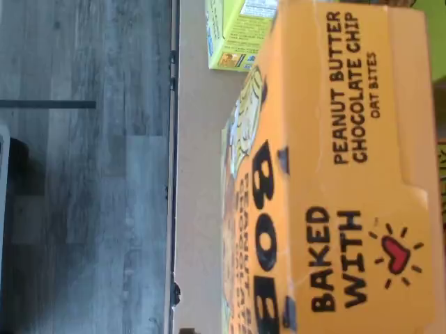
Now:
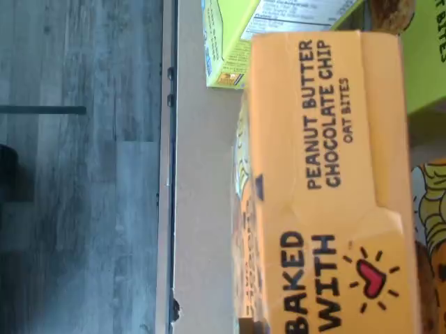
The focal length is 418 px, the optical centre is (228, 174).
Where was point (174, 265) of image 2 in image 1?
[176, 248]
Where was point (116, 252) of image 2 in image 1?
[125, 245]
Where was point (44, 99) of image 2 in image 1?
[54, 94]
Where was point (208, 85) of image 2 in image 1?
[209, 67]
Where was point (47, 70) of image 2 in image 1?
[57, 65]
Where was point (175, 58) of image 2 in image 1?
[177, 40]
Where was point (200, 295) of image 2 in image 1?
[201, 278]
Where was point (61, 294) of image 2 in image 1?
[71, 287]
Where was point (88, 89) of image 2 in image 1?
[97, 83]
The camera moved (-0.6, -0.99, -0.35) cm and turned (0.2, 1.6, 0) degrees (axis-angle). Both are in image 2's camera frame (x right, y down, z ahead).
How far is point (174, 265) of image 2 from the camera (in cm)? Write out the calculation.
Same point in image 1: (176, 248)
Lens distortion: small
Corrected for the turn = (176, 248) rotated by (-0.2, -1.6, 0) degrees = (164, 250)
Parallax in y = 250 - 265 = -15 px
Pixels from centre = 250 - 174 = 76 px
Depth = (focal length * move down - pixels from centre * move ahead) / parallax = (418 * (-0.99) - 76 * (-0.35)) / (-15) = (-413.82 - (-26.6)) / (-15) = -387.22 / (-15) = 25.8 cm
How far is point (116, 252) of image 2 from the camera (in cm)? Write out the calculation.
Same point in image 1: (125, 245)
Lens distortion: small
Corrected for the turn = (125, 245) rotated by (-0.2, -1.6, 0) degrees = (112, 247)
Parallax in y = 247 - 252 = -5 px, too small to triangulate
Estimated depth: about 94.1 cm
